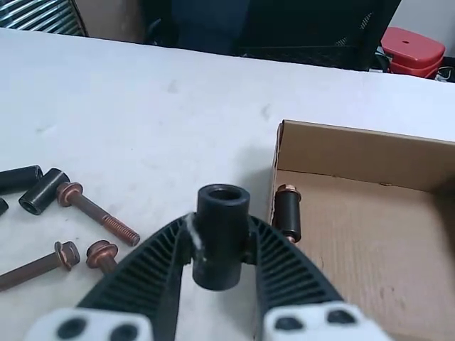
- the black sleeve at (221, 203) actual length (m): 0.041
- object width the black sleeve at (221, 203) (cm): 2.2
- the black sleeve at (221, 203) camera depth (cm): 11.3
